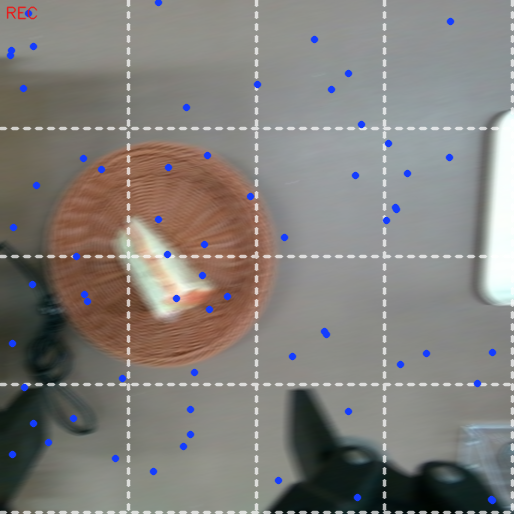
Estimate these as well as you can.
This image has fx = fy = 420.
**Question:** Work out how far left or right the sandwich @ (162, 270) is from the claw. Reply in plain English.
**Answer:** Something like 31 mm left.

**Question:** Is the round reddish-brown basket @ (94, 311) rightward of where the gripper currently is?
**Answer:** no

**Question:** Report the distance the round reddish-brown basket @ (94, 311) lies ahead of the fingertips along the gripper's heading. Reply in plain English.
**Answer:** Around 402 mm to go.

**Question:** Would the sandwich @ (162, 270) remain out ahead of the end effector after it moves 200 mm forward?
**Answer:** yes

